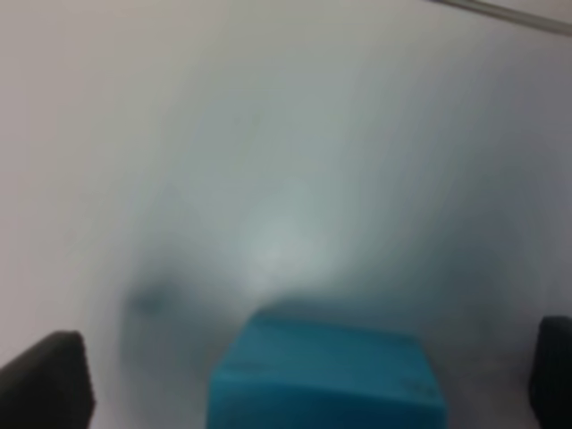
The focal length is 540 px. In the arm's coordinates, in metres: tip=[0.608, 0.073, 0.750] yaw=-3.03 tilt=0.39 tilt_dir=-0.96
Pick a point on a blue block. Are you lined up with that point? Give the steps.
Blue block: pixel (327, 375)
Going straight down, the gripper lands at: (305, 356)
Gap right in the image ≈ 0.006 m
Gap up in the image ≈ -0.001 m
Image right, in the arm's axes = (cos(yaw), sin(yaw)) = (cos(-3.03), sin(-3.03)) = (-0.994, -0.111)
Image up, in the arm's axes = (-sin(yaw), cos(yaw)) = (0.111, -0.994)
Move = gap right × image right + gap up × image up = 0.006 × (-0.994, -0.111) + (-0.001) × (0.111, -0.994) = (-0.006, 0.000) m
Target = tip + move = (0.608, 0.073) + (-0.006, 0.000) = (0.602, 0.073) m
Distance to move = √((-0.006)² + 0.000²) = 0.006 m
Lined up (within 0.02 m)? 0.006 < 0.02, so yes
